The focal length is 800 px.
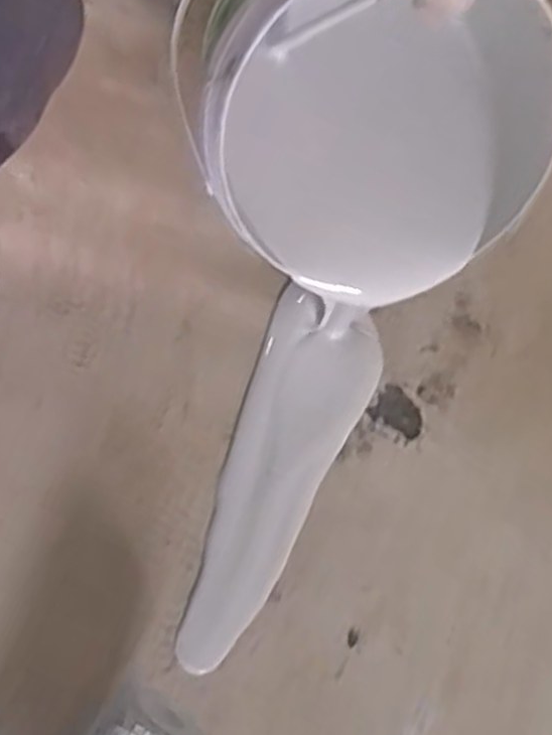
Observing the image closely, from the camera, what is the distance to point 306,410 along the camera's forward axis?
0.594m

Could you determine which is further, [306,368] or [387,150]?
[306,368]

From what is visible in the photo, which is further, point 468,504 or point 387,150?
point 468,504

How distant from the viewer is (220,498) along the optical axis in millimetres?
572

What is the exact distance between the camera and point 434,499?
1.936 feet

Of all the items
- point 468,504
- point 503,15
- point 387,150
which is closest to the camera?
point 503,15

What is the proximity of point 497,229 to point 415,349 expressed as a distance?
137 millimetres

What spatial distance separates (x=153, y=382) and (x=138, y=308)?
0.058 metres

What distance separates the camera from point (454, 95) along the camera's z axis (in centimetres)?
51.4

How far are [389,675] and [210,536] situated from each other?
0.147 m

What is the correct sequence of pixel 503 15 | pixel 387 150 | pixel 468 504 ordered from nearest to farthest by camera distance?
1. pixel 503 15
2. pixel 387 150
3. pixel 468 504

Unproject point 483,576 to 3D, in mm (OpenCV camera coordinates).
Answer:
(139, 143, 581)

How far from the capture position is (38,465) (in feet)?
1.821

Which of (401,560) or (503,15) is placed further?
(401,560)

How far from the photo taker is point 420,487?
591 millimetres

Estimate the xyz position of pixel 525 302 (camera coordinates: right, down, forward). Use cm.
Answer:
(18.9, -5.1, 65.0)

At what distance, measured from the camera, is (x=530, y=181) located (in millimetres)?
495

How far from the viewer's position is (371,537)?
576mm

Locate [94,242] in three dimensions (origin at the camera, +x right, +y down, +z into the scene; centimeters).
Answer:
(-14.3, -9.8, 60.9)

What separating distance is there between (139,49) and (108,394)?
0.299 m

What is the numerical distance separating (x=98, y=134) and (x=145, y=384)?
21.3 centimetres

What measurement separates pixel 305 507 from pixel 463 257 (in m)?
0.201

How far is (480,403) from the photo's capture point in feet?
2.037
